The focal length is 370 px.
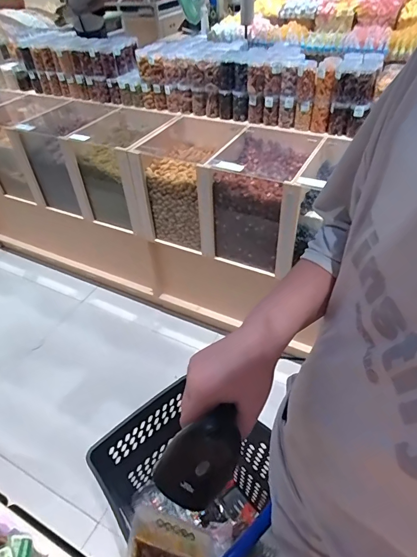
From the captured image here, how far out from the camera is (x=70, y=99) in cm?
203.3

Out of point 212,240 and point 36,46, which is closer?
point 212,240

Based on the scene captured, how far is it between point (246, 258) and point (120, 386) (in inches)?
35.80

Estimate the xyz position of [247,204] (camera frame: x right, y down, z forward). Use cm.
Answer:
(14.6, -27.3, 136.3)

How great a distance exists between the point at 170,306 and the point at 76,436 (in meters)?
0.790

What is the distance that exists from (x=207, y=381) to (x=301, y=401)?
0.107m

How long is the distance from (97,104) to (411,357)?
2.208 metres

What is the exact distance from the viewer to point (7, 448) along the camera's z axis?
1.580m

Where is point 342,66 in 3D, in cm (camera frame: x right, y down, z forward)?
(48.5, -76.7, 133.4)

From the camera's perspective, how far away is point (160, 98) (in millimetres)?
1778

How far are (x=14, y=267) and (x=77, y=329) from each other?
0.949 m

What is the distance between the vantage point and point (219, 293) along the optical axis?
1781 millimetres

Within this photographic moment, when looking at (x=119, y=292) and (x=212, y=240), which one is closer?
(x=212, y=240)

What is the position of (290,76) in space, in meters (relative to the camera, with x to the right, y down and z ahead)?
(0.313, -0.771, 1.408)

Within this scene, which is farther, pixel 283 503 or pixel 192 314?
pixel 192 314

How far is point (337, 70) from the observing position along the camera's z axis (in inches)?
52.32

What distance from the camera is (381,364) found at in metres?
0.266

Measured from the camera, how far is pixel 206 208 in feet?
4.774

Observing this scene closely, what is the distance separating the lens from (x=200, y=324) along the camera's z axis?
2.044 meters

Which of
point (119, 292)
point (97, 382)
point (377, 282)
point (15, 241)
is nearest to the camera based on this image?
point (377, 282)

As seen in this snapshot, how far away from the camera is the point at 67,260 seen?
226.8cm

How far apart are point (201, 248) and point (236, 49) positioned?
88.3 cm

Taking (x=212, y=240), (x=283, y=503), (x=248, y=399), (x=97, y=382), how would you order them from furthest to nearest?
(x=97, y=382) > (x=212, y=240) > (x=283, y=503) > (x=248, y=399)
